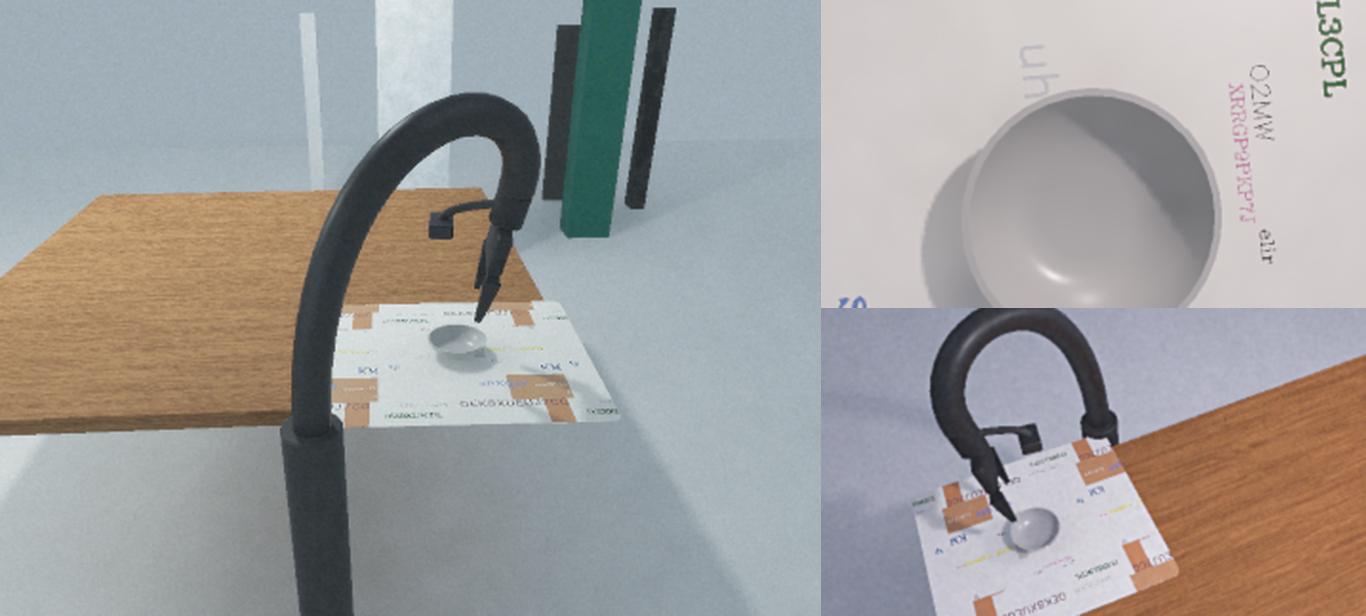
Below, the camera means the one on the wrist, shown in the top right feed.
Along the camera's viewing axis, the surface at 1293,275 is 10.0 in out.
Relative to the camera, the bowl seen at 1090,219 sits at a depth of 9.2 in.
Of the surface at 890,62 and the surface at 1321,235, the camera is farther from the surface at 1321,235.
